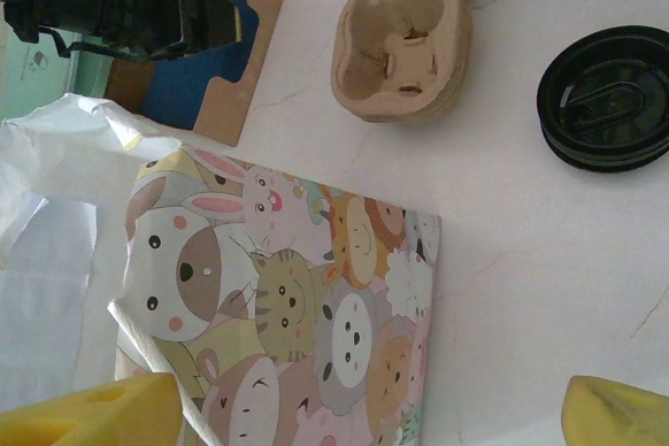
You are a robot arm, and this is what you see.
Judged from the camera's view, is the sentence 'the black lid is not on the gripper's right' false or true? false
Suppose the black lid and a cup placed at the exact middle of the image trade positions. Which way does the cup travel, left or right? right
